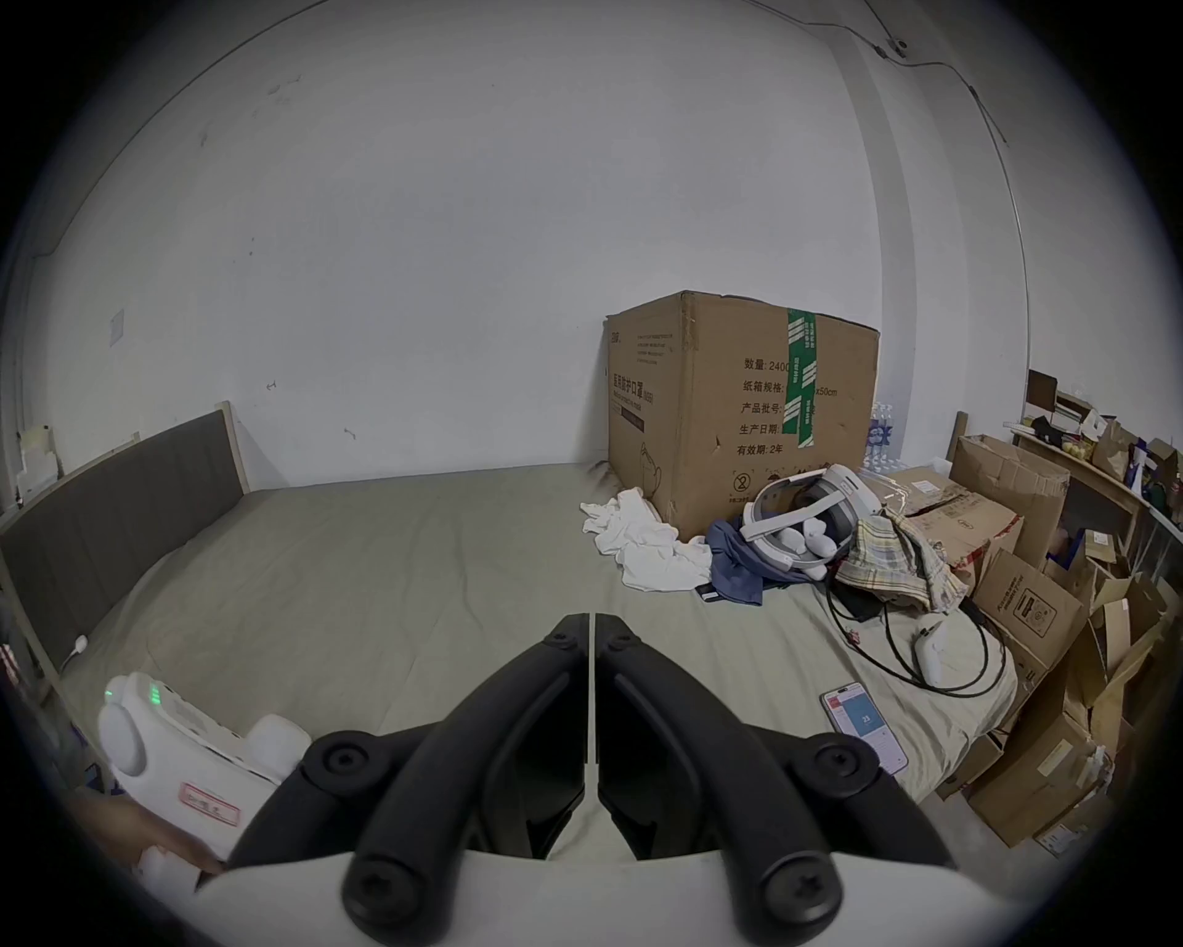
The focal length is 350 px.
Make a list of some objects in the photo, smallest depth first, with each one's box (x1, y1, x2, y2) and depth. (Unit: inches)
1. navy blue cloth: [706, 519, 809, 605]; 22.5 in
2. white vr headset: [740, 464, 882, 572]; 23.2 in
3. large cardboard box: [607, 292, 879, 539]; 23.3 in
4. white cloth: [580, 488, 712, 591]; 24.2 in

